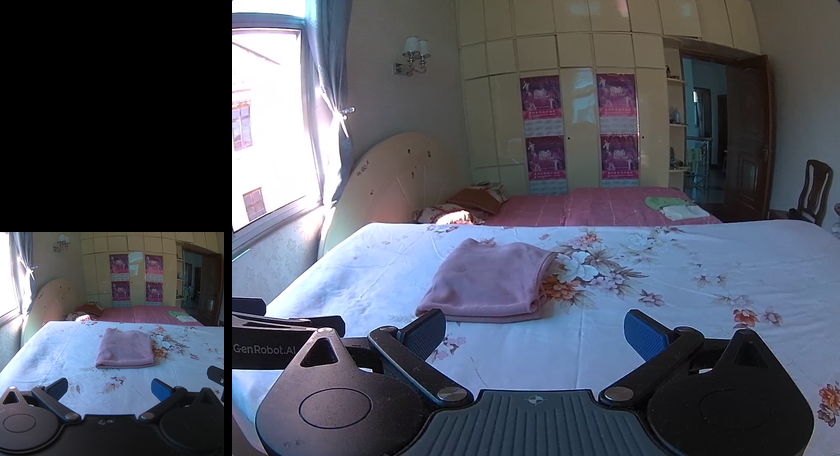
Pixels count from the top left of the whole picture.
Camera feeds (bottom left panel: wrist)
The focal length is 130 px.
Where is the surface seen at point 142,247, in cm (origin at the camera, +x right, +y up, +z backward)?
(64.8, 207.3, -212.2)

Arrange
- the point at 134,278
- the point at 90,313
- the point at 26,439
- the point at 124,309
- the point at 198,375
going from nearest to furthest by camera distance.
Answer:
the point at 26,439, the point at 198,375, the point at 90,313, the point at 124,309, the point at 134,278

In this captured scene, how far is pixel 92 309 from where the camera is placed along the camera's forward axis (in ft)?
6.65

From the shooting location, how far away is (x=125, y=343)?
0.61 metres

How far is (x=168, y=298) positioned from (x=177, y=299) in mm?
299

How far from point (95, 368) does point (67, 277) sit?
1898 mm

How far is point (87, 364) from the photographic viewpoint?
1.781 ft

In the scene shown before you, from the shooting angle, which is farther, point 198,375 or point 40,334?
point 40,334

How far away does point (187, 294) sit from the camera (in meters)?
3.94

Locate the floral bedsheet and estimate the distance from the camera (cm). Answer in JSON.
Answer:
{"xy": [58, 356], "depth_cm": 59.7}

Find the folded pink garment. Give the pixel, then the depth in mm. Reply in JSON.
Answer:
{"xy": [126, 349], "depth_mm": 572}

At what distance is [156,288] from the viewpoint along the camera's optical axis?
2588 mm

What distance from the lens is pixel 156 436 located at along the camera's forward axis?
1.71 inches

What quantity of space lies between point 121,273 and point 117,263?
244 millimetres

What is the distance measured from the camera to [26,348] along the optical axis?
1.991ft

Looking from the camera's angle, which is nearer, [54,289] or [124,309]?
[54,289]

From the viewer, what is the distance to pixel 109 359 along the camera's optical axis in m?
0.53

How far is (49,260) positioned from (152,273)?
210.4 cm

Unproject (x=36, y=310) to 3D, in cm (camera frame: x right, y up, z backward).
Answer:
(-75.9, 34.8, -109.9)
